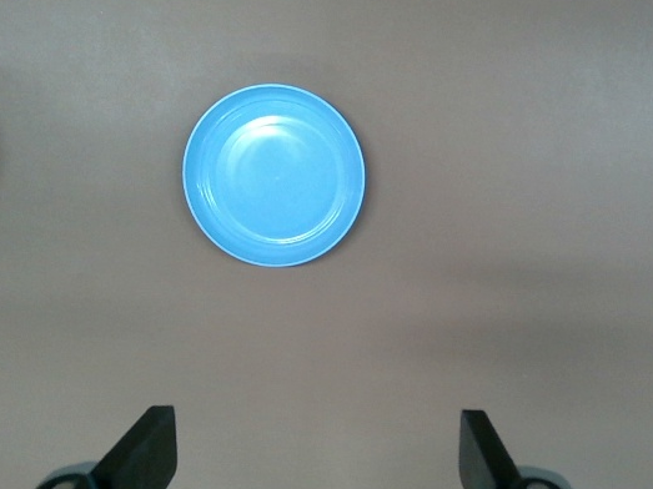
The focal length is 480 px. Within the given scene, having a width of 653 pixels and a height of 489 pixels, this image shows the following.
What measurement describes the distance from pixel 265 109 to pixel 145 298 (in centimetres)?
26.6

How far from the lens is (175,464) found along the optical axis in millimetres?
157

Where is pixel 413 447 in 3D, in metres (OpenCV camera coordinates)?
(0.112, 0.259, 0.610)

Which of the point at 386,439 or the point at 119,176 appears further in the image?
the point at 386,439

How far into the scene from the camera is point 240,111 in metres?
0.53

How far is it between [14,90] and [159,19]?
181 mm

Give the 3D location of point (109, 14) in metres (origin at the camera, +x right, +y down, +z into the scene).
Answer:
(-0.233, -0.248, 0.528)

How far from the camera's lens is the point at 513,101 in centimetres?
52.5

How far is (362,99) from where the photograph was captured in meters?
0.53

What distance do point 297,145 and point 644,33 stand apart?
0.40 m

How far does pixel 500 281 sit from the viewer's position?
56.4 cm

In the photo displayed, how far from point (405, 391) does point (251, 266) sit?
24.4 centimetres

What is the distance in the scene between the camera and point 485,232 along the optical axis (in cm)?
55.4

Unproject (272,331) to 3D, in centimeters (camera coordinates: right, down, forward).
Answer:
(-6.4, 10.5, 58.9)

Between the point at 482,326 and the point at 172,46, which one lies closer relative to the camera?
the point at 172,46

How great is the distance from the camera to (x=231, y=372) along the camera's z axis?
1.972 ft

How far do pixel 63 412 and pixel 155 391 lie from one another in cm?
12.2

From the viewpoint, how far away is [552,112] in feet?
1.72

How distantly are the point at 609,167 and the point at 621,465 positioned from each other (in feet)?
1.27

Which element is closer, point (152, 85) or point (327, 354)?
point (152, 85)

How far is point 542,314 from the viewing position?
570 mm
